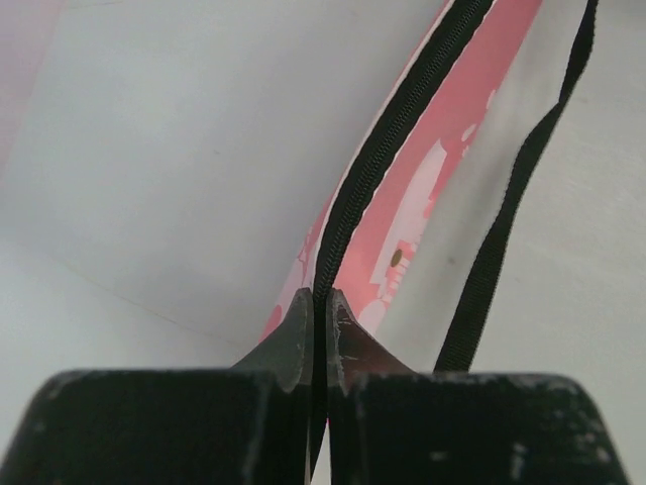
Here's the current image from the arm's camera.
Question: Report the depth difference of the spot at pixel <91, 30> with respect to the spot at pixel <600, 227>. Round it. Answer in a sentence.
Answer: The camera's distance to the spot at pixel <91, 30> is greater than its distance to the spot at pixel <600, 227> by 12 centimetres.

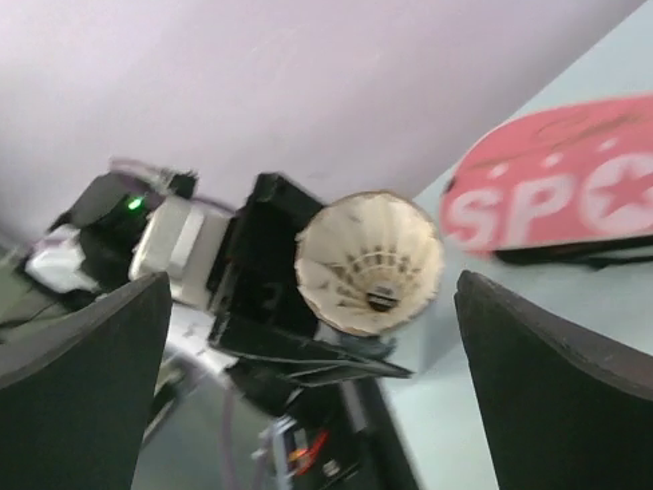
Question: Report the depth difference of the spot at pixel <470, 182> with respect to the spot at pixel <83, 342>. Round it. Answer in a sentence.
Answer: The camera's distance to the spot at pixel <470, 182> is greater than its distance to the spot at pixel <83, 342> by 62 centimetres.

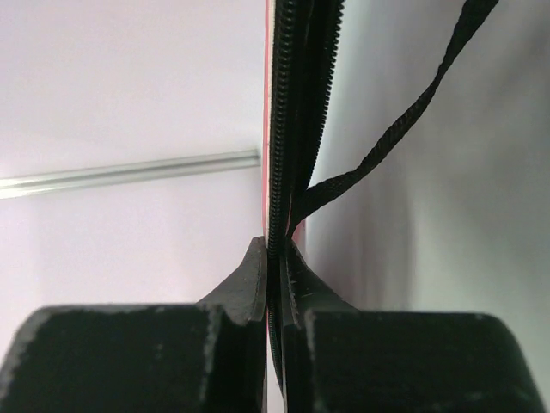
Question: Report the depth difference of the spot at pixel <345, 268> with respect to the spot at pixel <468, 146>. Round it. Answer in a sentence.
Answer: The camera's distance to the spot at pixel <345, 268> is greater than its distance to the spot at pixel <468, 146> by 15 centimetres.

